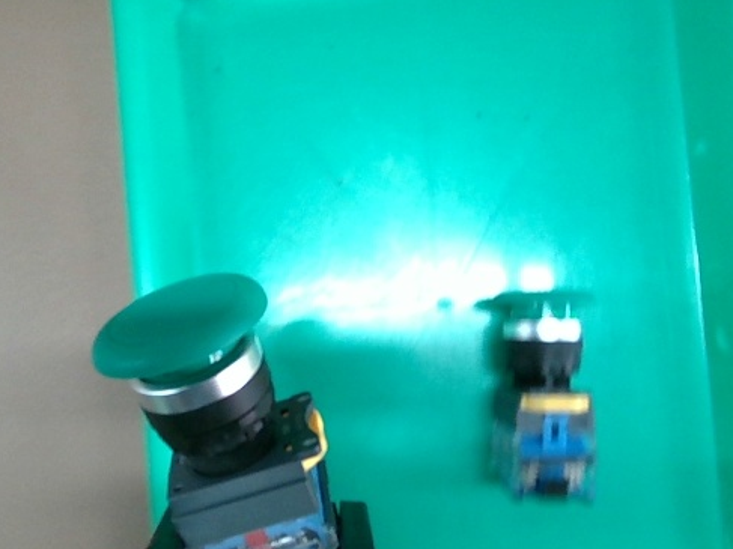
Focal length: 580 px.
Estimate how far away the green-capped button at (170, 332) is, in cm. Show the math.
Actual size: about 3.9 cm
Endpoints: (96, 366), (264, 291)
Size in the image = sqrt((264 - 96)^2 + (366 - 291)^2) = 184 px
Depth = focal length * actual size / size in the image = 580 * 3.9 / 184 = 12.3 cm
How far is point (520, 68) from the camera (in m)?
0.25
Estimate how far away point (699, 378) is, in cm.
23.9
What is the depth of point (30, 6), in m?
0.27
